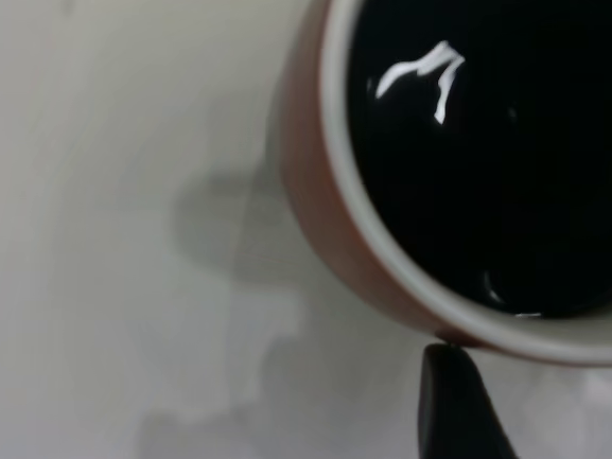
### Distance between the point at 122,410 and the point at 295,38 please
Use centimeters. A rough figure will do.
approx. 11 cm

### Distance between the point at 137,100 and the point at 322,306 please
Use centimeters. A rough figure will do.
approx. 8 cm

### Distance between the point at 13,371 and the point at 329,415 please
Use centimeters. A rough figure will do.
approx. 9 cm

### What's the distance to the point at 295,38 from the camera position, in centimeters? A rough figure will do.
approx. 18 cm

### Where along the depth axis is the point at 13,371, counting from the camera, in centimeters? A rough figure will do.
approx. 18 cm

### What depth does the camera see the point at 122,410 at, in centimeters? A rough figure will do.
approx. 18 cm

